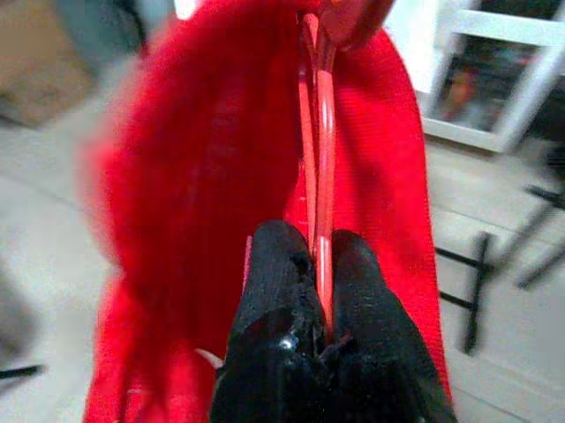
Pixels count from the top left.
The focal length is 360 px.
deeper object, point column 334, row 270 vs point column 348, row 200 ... point column 348, row 200
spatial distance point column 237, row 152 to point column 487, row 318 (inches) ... 38.3
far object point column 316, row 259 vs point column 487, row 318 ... point column 487, row 318
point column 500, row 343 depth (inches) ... 33.9
